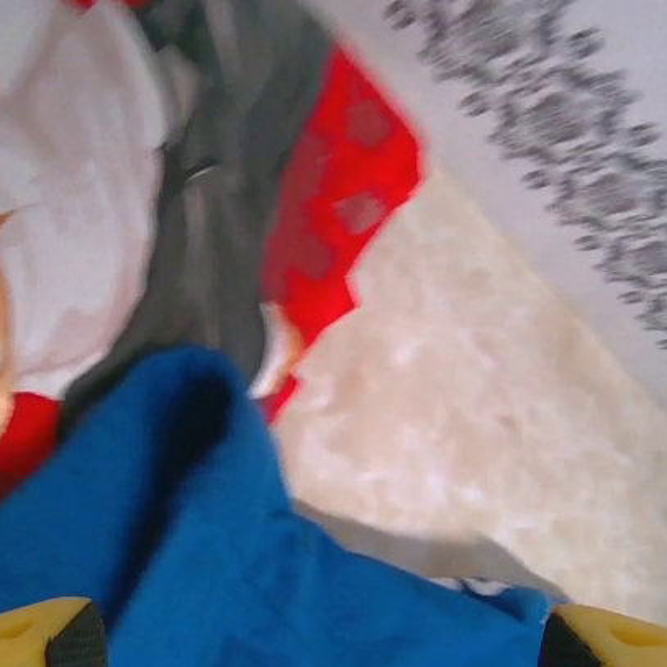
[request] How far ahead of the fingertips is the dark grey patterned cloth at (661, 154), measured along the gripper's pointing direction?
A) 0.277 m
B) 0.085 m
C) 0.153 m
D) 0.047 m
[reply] A) 0.277 m
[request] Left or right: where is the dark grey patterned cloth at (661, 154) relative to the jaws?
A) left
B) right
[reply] B) right
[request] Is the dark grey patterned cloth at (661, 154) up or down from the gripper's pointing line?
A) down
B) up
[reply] B) up
